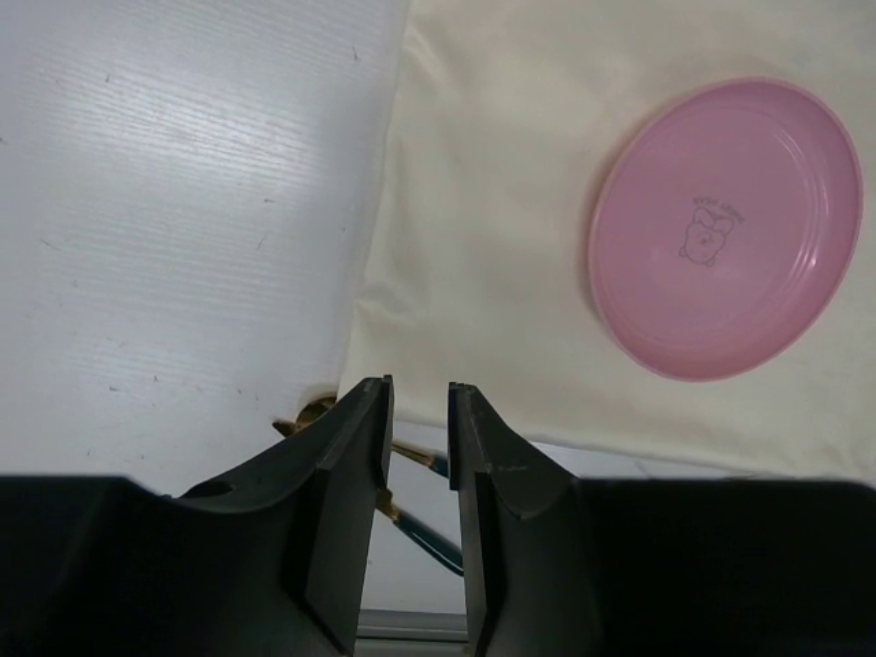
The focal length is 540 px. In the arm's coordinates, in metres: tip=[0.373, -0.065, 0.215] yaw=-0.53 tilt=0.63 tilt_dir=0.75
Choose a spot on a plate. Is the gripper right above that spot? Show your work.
Plate: pixel (726, 226)
Going straight down, the gripper lands at: (365, 273)
Error right in the image ≈ 0.250 m
Error up in the image ≈ 0.026 m
Image right, in the arm's axes = (cos(yaw), sin(yaw)) = (cos(-0.53), sin(-0.53)) = (0.863, -0.506)
Image up, in the arm's axes = (-sin(yaw), cos(yaw)) = (0.506, 0.863)
Move = error right × image right + error up × image up = 0.250 × (0.863, -0.506) + 0.026 × (0.506, 0.863) = (0.229, -0.104) m
New position = tip + move = (0.373, -0.065) + (0.229, -0.104) = (0.602, -0.169) m
Length of the move = √(0.229² + (-0.104)²) = 0.252 m
Lined up (within 0.02 m)? 0.252 ≥ 0.02, so no
